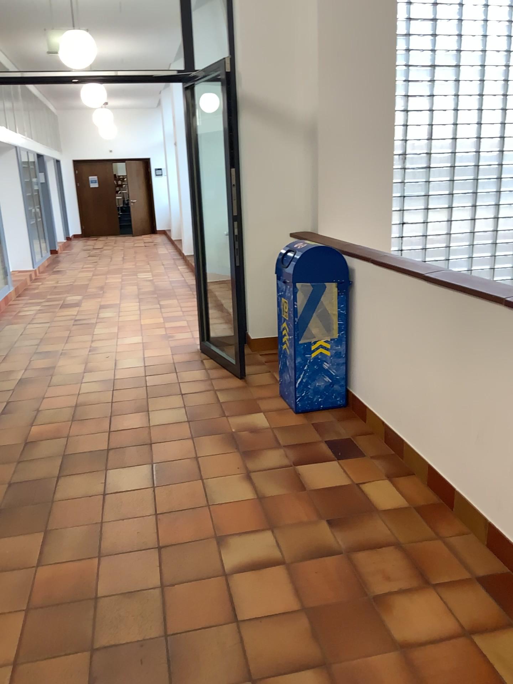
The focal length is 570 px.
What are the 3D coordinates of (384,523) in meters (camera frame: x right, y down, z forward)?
(0.57, 0.84, 2.51)

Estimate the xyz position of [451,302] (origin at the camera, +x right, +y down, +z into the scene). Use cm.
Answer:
(85, -14, 246)

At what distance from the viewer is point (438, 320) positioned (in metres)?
2.58

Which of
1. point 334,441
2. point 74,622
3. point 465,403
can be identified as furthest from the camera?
point 334,441

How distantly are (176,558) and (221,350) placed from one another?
2.71m

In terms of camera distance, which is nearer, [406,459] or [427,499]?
[427,499]

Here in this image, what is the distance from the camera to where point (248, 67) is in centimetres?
451

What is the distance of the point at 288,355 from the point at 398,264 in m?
0.98

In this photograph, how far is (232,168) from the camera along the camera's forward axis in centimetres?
400

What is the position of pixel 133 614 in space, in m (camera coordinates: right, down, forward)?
(-0.44, 1.01, 2.05)

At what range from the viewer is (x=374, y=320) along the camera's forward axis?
328 centimetres

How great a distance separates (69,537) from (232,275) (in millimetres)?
2317

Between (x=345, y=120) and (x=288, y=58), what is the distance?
674 millimetres

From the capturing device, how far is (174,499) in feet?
9.10

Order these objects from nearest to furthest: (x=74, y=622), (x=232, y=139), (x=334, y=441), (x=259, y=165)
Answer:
(x=74, y=622)
(x=334, y=441)
(x=232, y=139)
(x=259, y=165)

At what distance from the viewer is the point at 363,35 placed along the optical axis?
441 cm

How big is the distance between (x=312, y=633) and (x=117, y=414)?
2254mm

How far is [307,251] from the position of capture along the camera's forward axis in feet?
11.7

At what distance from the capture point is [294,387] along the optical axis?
3674 mm

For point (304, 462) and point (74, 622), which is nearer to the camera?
point (74, 622)

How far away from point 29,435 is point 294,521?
1.90 m

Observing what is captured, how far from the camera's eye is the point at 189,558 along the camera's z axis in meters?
2.34

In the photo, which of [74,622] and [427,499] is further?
[427,499]
